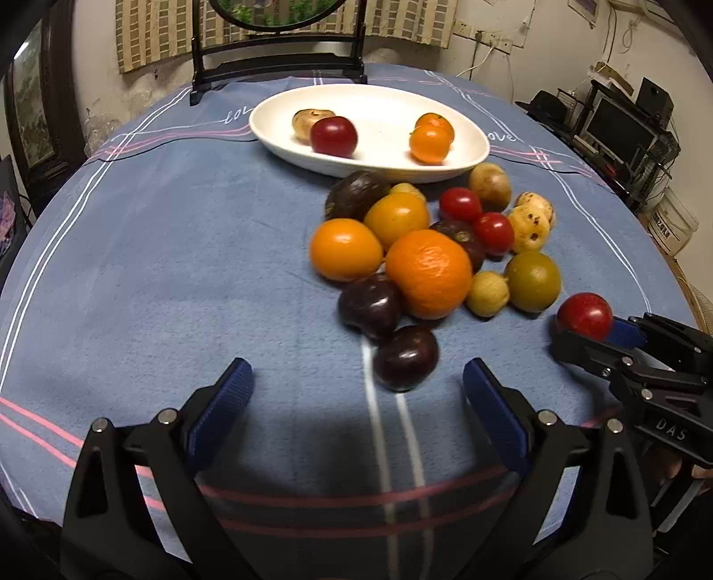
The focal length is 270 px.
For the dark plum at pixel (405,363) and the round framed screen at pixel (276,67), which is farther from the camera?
The round framed screen
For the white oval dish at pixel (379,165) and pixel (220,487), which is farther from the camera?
The white oval dish at pixel (379,165)
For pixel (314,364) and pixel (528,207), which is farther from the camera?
Pixel (528,207)
